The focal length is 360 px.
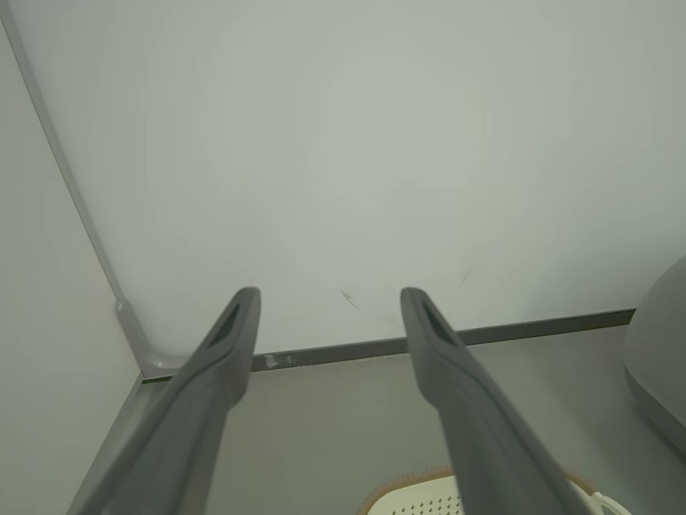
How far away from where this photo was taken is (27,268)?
0.539 m

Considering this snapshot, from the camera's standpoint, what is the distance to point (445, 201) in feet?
2.390

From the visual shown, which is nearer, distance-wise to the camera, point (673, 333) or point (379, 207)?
point (673, 333)

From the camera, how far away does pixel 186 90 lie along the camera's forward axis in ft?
2.068

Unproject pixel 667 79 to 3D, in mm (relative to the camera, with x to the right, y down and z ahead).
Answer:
(609, -335, 642)

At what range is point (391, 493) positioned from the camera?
1.380 feet

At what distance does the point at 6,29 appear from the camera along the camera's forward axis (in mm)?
562

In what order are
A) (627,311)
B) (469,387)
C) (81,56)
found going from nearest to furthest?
1. (469,387)
2. (81,56)
3. (627,311)

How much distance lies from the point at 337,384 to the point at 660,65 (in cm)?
90.2

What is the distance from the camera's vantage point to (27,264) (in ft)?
1.772

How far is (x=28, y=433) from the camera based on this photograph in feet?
1.560

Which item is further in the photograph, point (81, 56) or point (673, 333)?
point (81, 56)

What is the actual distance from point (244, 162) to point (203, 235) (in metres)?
0.179

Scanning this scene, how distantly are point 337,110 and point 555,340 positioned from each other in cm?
75.5

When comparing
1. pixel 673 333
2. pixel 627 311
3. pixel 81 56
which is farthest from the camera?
pixel 627 311

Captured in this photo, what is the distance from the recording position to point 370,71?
62.8cm

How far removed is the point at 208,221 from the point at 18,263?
0.317 m

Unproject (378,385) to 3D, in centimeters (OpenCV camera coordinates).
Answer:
(8.1, 29.4, 79.0)

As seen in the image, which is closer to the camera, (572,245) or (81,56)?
(81,56)

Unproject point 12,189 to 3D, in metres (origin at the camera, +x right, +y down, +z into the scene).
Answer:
(-0.529, -0.110, 0.537)

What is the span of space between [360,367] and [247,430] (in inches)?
11.61

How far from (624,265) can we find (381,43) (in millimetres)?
740

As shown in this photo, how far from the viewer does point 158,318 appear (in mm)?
806
